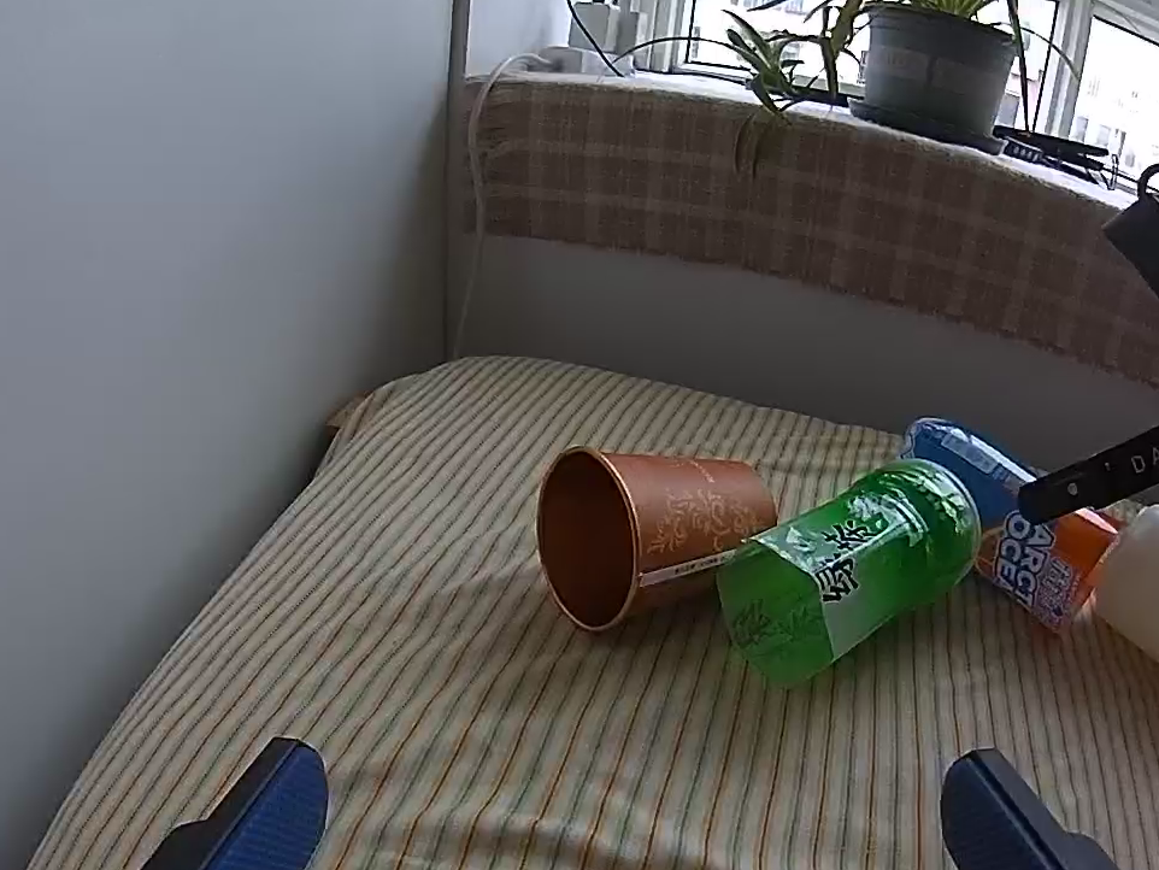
Operator: Which vertical edge of the picture, left or right, is furthest from the plaid cloth at (848,205)?
Robot: Left
Operator: A person stands in front of the camera, facing it. Which of their hands, left or right, is farther from the plaid cloth at (848,205)?
Robot: Right
